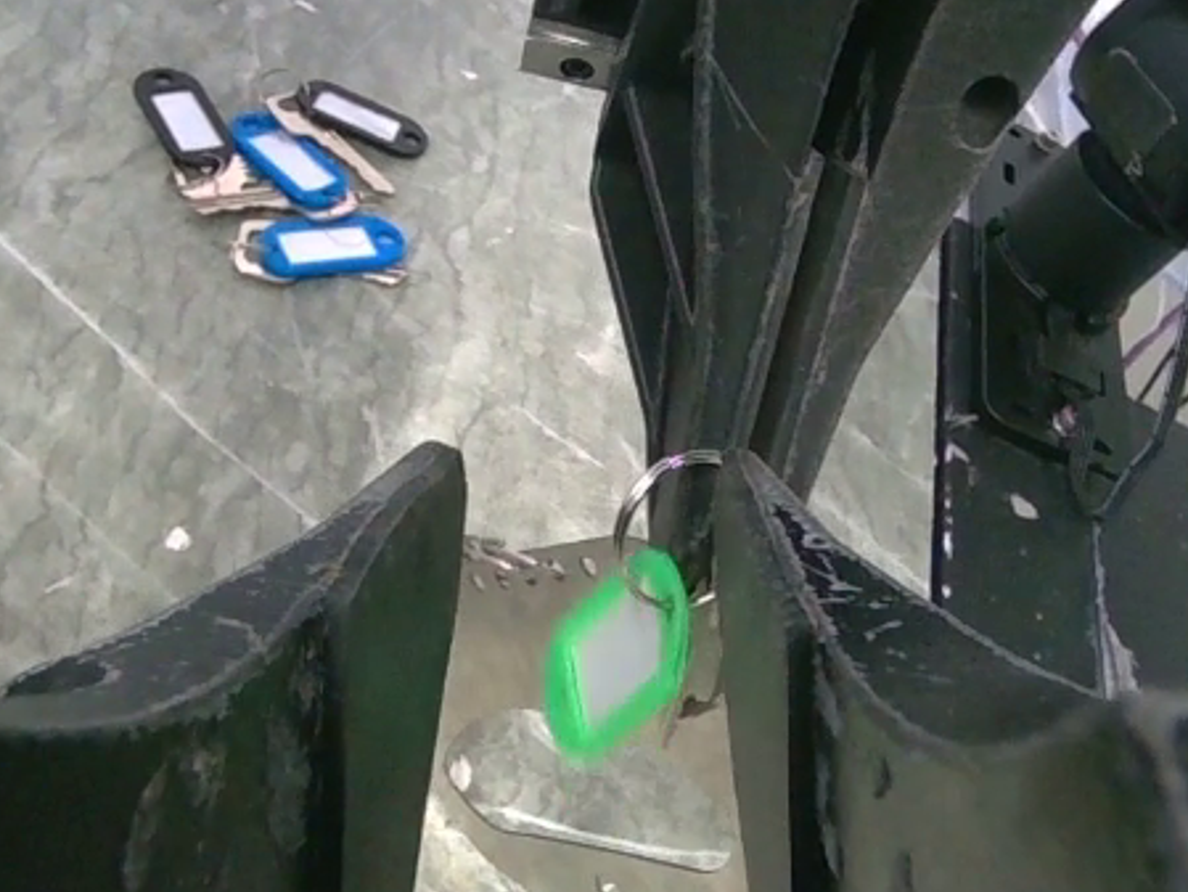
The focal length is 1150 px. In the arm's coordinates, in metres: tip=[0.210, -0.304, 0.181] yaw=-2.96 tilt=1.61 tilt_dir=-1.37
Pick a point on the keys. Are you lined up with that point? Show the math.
Keys: at (620, 655)
Where the gripper would land if it went straight down: (355, 845)
Error right in the picture: about 0.015 m
Error up in the picture: about -0.013 m, ignoring height (the point only appears above the landing spot because of the viewpoint)
Picture right, in the arm's axes = (cos(yaw), sin(yaw)) = (cos(-2.96), sin(-2.96)) = (-0.984, -0.181)
Picture up, in the arm's axes = (-sin(yaw), cos(yaw)) = (0.181, -0.984)
Move = error right * picture right + error up * picture up = 0.015 * (-0.984, -0.181) + (-0.013) * (0.181, -0.984) = (-0.017, 0.010) m
New position = tip + move = (0.210, -0.304) + (-0.017, 0.010) = (0.193, -0.294) m
Distance to move = sqrt((-0.017)^2 + 0.010^2) = 0.01972 m
Lined up (within 0.02 m)? 0.01972 < 0.02, so yes
